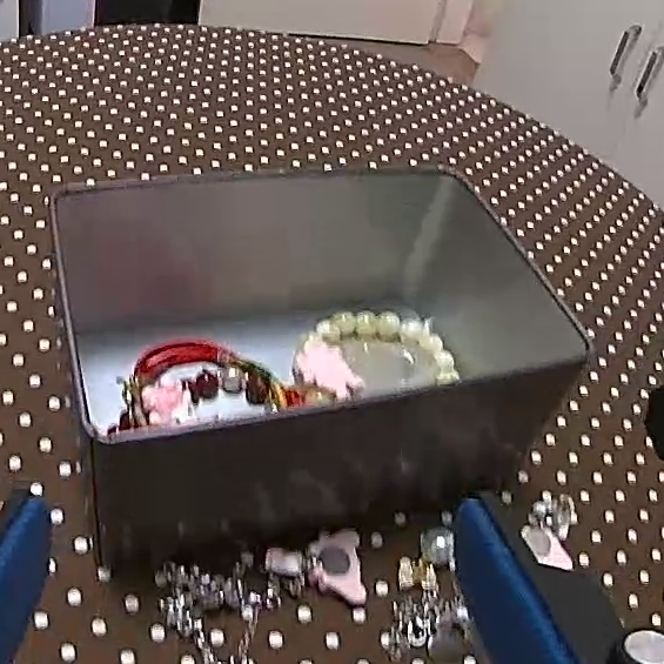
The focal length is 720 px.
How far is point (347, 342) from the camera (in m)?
0.27
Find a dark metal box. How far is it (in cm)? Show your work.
Position in the image: (241, 263)
Edges: (76, 380), (564, 306)
Apparent size = √((564 - 76)² + (380 - 306)²) = 494 px
Physical size ≈ 16.4 cm
Distance from the camera = focal length × physical size / apparent size = 720 × 16.4 / 494 = 23.9 cm
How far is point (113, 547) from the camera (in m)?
0.19
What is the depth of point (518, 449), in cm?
22.3
